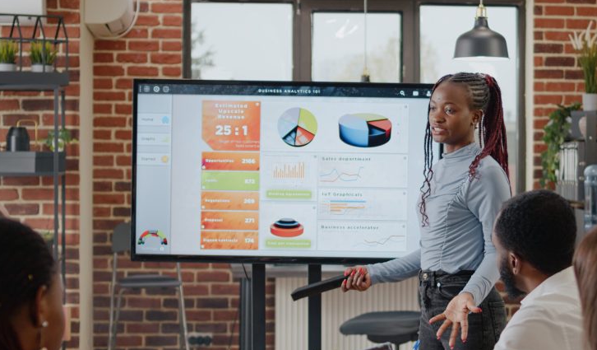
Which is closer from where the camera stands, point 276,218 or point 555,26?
point 276,218

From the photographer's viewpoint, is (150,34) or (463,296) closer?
(463,296)

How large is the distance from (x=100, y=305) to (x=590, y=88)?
3.20 metres

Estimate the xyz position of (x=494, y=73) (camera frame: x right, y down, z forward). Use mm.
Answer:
(1243, -641, 5396)

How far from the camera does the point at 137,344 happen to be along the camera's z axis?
212 inches

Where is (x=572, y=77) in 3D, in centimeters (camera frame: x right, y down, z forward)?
(177, -63, 548)

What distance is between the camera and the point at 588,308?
126 centimetres

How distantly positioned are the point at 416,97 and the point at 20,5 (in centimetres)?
236

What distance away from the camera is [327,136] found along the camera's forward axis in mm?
2855

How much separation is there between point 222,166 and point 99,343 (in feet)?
9.43

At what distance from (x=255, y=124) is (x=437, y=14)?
3022 mm

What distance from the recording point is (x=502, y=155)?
2.60 meters

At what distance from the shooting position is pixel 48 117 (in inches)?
175

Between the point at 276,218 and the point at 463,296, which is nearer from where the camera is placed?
the point at 463,296

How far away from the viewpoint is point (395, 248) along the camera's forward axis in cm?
288

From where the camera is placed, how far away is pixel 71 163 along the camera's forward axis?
4.58 metres

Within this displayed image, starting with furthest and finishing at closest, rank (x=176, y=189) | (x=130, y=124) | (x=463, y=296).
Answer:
(x=130, y=124) > (x=176, y=189) > (x=463, y=296)

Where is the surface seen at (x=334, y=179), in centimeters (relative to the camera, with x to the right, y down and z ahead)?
(12, 1, 286)

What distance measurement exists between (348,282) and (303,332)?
271 cm

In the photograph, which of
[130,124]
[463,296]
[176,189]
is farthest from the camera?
[130,124]

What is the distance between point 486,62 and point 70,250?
250 centimetres

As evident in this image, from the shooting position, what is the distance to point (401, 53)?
5522 mm

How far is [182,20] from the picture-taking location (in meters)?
5.36
